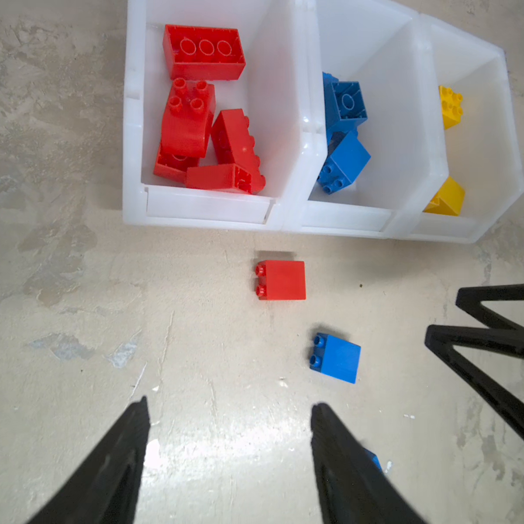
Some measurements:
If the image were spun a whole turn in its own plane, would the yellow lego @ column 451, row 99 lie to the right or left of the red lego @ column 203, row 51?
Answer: right
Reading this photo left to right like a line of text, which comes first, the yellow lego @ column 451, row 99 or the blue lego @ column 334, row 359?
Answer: the blue lego
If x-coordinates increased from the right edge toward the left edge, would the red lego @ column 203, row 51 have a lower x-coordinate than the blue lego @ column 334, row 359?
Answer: no
